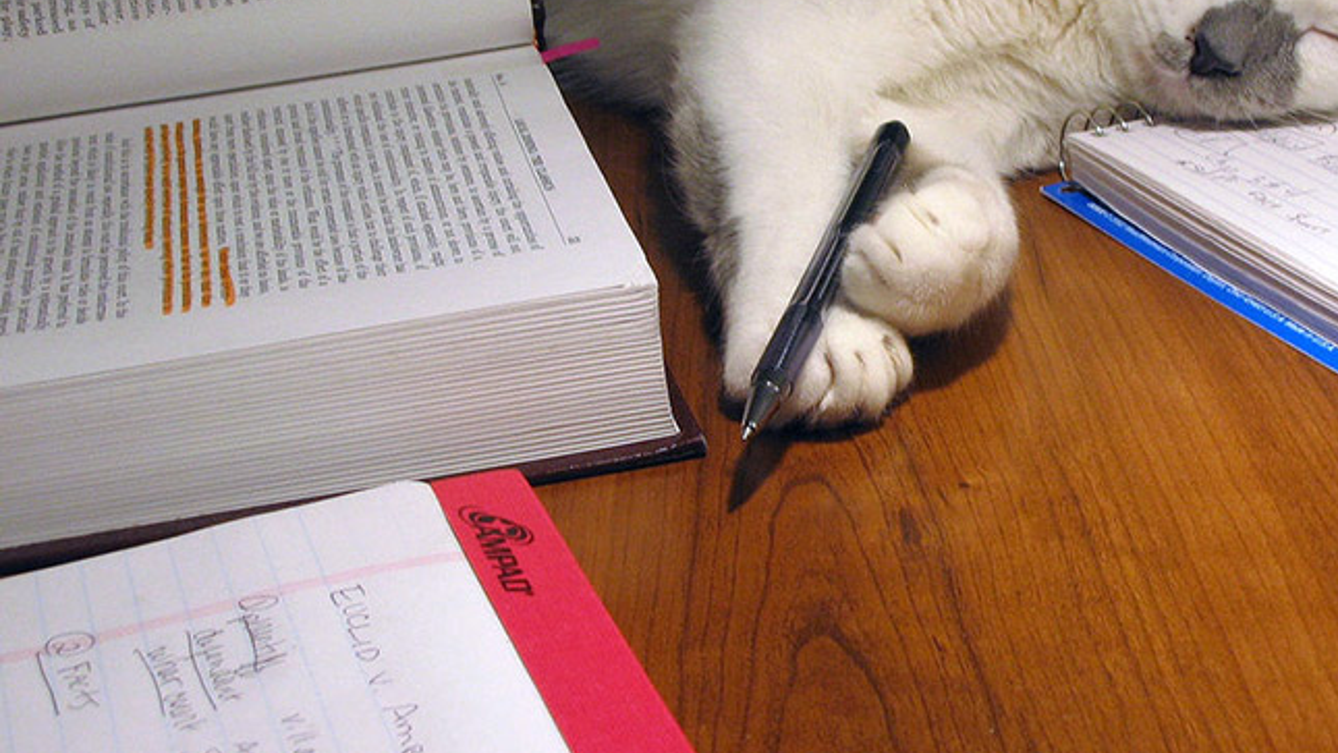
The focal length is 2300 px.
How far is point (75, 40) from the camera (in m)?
1.02
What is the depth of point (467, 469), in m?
0.82
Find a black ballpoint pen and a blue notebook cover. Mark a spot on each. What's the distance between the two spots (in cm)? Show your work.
Black ballpoint pen: at (822, 281), depth ≈ 87.2 cm
Blue notebook cover: at (1231, 295), depth ≈ 93.8 cm
Difference in the image plane ≈ 16.7 cm
Depth difference = 93.8 − 87.2 = 6.6 cm
Distance = √(difference in the image plane² + depth difference²) = √(16.7² + 6.6²) = 18.0 cm
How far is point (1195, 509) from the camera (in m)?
0.81
